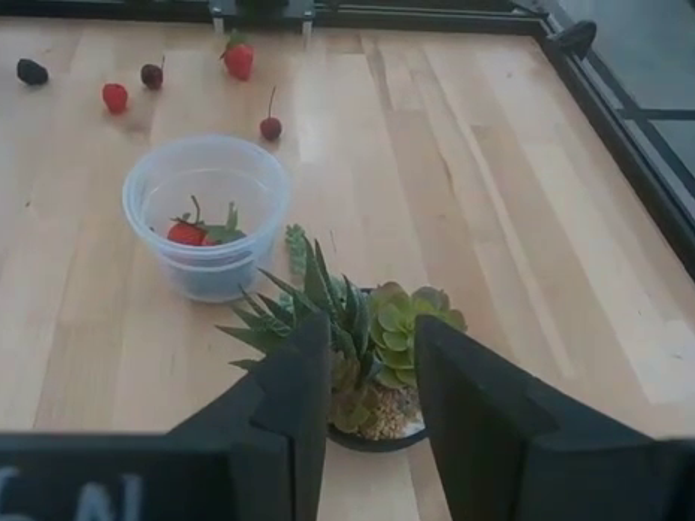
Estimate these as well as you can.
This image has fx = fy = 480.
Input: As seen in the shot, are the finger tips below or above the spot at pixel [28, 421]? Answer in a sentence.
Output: The finger tips appear above the spot at pixel [28, 421] in the shot.
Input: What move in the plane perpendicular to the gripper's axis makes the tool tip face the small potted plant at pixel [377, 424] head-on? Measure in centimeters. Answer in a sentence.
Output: To face the small potted plant at pixel [377, 424] head-on, the hand should translate 1.8 centimeters right and 11.6 centimeters down.
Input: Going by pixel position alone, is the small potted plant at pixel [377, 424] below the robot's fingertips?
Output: Yes.
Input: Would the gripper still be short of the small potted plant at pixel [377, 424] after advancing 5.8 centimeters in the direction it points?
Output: Yes
